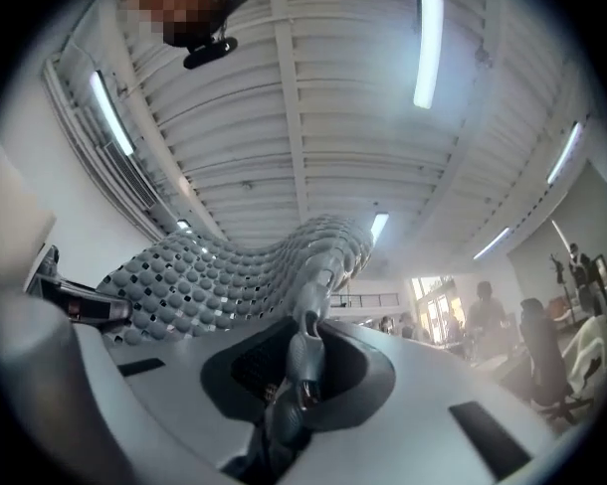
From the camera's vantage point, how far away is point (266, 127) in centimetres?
126.2

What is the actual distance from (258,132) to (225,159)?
0.53m

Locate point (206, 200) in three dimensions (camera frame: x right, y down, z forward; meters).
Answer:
(-1.492, -0.652, 2.048)

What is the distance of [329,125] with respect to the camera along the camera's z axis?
1.23 metres

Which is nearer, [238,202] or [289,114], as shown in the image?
[289,114]

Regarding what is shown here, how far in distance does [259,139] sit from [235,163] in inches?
16.88

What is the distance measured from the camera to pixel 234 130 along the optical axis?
1.27 metres

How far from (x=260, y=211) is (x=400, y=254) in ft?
8.86

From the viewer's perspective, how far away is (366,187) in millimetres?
1759

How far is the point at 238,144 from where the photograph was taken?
4.583 ft

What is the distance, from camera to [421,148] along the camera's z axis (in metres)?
1.24

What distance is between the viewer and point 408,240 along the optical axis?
235.2 centimetres

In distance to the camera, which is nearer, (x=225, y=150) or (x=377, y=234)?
(x=225, y=150)

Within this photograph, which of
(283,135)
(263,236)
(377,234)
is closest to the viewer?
(283,135)

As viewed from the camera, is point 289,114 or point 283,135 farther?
point 283,135

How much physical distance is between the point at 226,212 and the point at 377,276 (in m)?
3.67

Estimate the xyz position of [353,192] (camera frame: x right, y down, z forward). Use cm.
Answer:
(65.0, -65.4, 184.0)

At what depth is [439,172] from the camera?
140.5cm

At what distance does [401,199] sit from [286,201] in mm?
1622

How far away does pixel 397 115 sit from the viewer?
1.04m

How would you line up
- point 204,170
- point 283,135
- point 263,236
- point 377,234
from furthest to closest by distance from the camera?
point 263,236 > point 377,234 > point 204,170 > point 283,135

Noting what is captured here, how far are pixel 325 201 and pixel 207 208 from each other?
6.147ft

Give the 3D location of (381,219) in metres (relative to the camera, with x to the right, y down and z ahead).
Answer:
(0.992, -0.300, 1.770)
